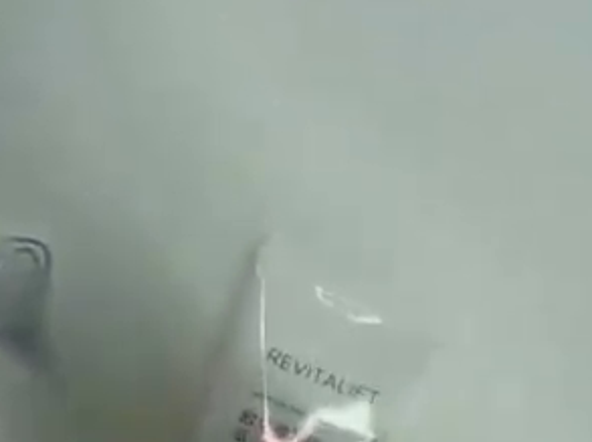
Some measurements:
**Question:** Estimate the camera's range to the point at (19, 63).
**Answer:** 12.4 cm from the camera.

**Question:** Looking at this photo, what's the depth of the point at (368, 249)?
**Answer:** 12.5 cm, roughly.

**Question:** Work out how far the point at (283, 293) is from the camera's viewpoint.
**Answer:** It's 11.7 cm away.

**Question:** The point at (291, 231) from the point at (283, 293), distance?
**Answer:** Looks like 1.9 cm.

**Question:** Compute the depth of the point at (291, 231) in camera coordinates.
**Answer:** Roughly 12.3 cm from the viewpoint.

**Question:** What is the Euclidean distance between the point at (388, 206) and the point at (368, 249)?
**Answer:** roughly 1.4 cm

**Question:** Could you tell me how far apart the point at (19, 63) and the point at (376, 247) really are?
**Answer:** About 13.9 cm, straight-line.

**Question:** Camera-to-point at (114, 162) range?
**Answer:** It's roughly 12.2 cm from the lens.

